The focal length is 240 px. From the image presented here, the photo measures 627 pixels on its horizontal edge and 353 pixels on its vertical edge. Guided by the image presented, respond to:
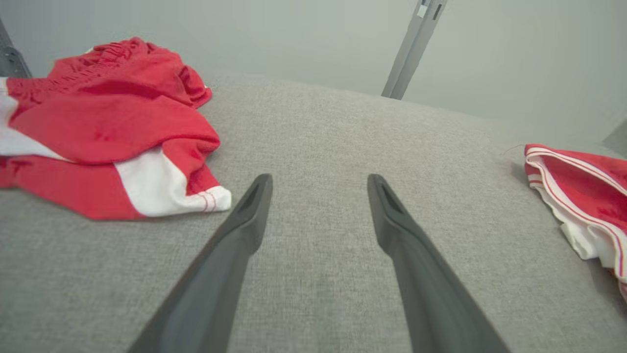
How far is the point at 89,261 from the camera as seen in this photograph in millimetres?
125

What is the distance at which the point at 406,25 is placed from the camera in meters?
0.590

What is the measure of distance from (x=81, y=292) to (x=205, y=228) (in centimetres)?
6.8

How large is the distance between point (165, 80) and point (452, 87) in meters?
0.770

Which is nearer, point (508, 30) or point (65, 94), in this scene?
point (65, 94)

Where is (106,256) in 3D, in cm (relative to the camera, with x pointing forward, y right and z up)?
(12.9, -11.9, -5.1)

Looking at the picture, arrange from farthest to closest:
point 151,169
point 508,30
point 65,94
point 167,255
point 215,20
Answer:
1. point 508,30
2. point 215,20
3. point 65,94
4. point 151,169
5. point 167,255

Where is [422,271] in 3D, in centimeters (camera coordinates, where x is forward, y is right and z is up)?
(6.4, 2.9, -2.9)

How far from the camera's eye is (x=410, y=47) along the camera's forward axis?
2.060ft

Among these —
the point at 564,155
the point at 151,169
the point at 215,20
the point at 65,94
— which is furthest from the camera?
the point at 215,20

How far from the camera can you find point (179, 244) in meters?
0.142

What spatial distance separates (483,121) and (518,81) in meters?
0.503

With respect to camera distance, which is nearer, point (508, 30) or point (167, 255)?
point (167, 255)

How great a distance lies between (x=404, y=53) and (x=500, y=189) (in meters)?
0.517

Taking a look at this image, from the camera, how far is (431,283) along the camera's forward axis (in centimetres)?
6.1

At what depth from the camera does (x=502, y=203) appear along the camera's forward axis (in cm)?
22.6

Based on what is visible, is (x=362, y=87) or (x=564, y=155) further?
(x=362, y=87)

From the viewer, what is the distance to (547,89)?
29.06 inches

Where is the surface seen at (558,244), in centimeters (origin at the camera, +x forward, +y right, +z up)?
(20.0, 21.6, -7.0)

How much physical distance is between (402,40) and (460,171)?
497mm

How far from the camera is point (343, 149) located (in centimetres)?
24.1

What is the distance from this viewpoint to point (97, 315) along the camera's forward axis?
0.359ft

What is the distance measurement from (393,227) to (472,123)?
381 millimetres
